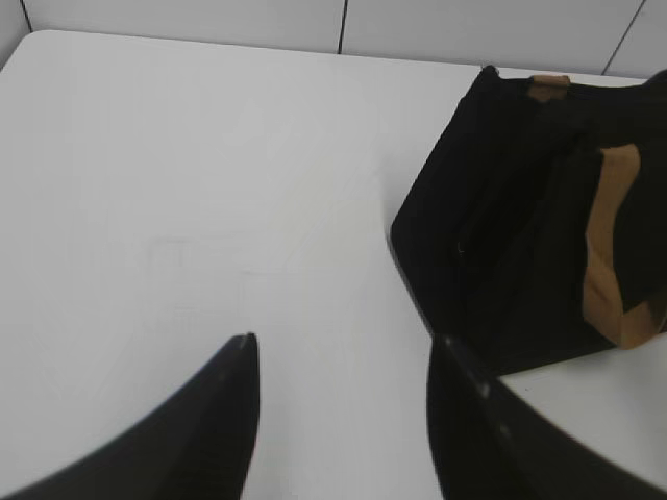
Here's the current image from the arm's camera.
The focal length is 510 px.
What depth would a depth sensor at the camera report for the spot at pixel (270, 445)? Give it in m. Digits only.
0.35
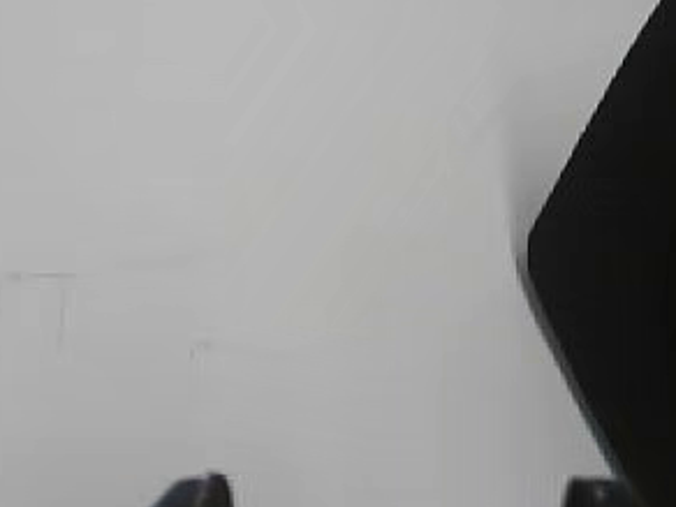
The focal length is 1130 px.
What depth would a depth sensor at the camera report for the spot at pixel (186, 70)? Give it in m. Digits only.
0.57
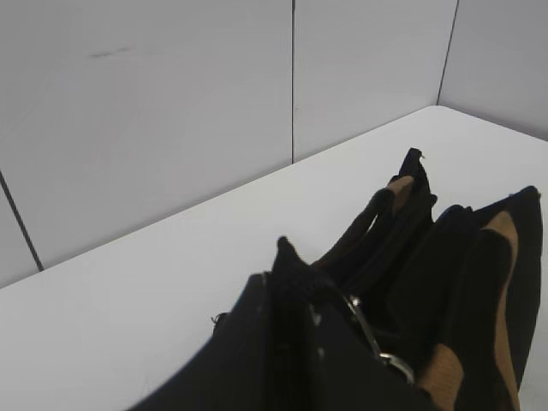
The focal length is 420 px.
What depth would a depth sensor at the camera report for the spot at pixel (68, 390)? Give it in m. Digits only.
0.37
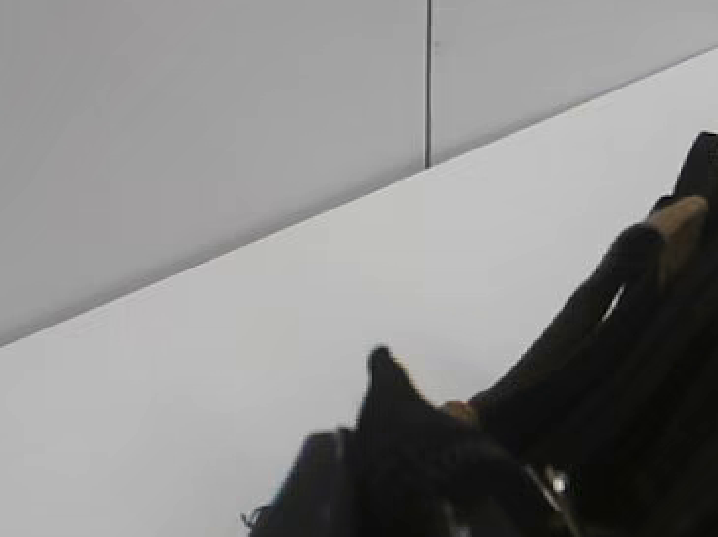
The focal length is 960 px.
What depth would a depth sensor at the camera report for the spot at pixel (490, 124)? Give it in m. Digits only.
0.68
